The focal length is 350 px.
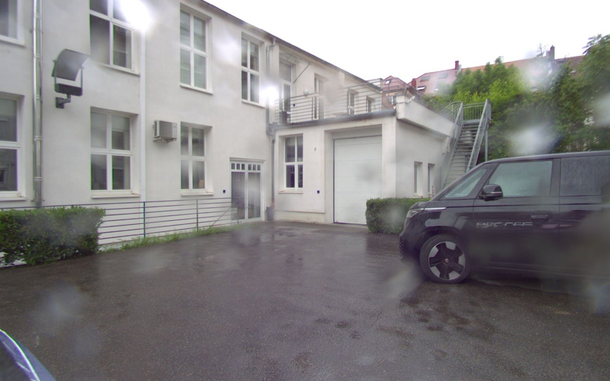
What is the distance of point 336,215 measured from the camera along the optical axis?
14.4m

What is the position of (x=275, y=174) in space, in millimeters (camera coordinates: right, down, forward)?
(-1281, -655, 15308)

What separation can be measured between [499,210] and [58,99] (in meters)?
10.1

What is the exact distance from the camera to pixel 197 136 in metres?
13.1

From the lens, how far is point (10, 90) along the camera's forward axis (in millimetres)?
8120

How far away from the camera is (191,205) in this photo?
12.2m

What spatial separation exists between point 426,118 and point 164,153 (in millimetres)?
9844

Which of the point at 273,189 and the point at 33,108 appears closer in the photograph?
the point at 33,108

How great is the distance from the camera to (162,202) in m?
11.3

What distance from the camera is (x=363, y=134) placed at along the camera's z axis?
44.2ft

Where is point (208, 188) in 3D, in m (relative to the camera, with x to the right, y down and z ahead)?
(-3.57, -0.08, 13.03)

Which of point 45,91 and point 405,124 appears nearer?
point 45,91

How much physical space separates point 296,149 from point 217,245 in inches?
243

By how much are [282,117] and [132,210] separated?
748 cm

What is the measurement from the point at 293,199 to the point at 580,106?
40.5 ft

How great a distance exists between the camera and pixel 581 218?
14.8 ft

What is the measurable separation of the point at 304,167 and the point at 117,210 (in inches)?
275

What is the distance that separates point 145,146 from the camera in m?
10.8

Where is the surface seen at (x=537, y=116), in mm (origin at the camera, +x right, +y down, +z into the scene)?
(9975, -3093, 15124)

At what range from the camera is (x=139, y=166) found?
10.6 metres

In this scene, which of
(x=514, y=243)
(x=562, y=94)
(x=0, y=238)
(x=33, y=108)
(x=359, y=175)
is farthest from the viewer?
(x=562, y=94)

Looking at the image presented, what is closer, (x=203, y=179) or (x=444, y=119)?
(x=203, y=179)

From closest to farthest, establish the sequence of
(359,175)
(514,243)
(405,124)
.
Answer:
(514,243)
(405,124)
(359,175)
